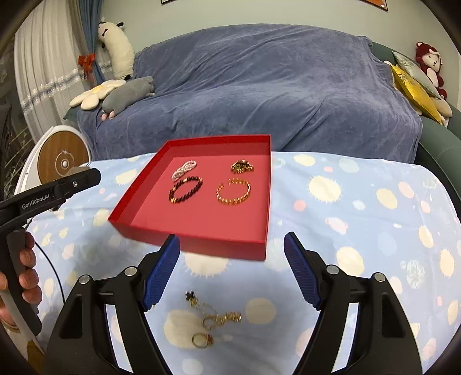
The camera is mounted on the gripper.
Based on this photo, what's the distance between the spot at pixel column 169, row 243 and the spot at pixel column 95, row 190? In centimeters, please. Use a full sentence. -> The estimated distance from the spot at pixel column 95, row 190 to the spot at pixel column 169, row 243 is 42.5 centimetres.
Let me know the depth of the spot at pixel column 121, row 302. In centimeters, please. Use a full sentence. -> The spot at pixel column 121, row 302 sits 5.0 centimetres from the camera.
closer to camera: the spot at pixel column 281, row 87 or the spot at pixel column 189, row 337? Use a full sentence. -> In the comparison between the spot at pixel column 281, row 87 and the spot at pixel column 189, row 337, the closer to the camera is the spot at pixel column 189, row 337.
